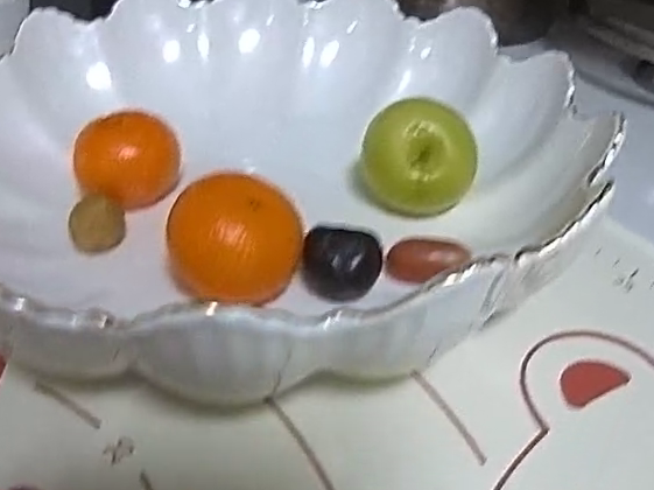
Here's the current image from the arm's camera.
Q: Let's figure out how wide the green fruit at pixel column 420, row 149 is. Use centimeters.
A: 5
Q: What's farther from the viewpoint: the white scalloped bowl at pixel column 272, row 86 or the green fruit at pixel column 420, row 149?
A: white scalloped bowl
